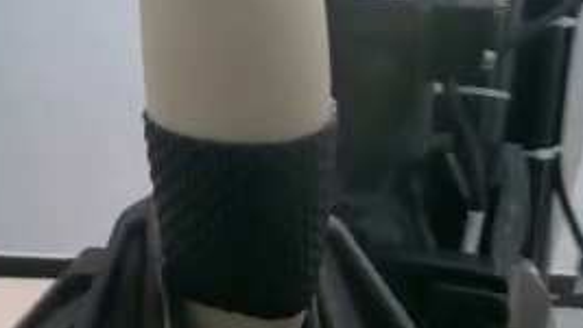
Looking through the camera, the surface at (14, 169) is about 1.91 m away.
Of the surface at (284, 267) and the surface at (9, 160), the lower depth value goes to the surface at (284, 267).
The surface at (70, 230) sits 2.03 m from the camera.
The distance from the camera to the surface at (66, 136) comes out to 1.94 m.
The camera is separated from the surface at (57, 27) by 1.81 m.
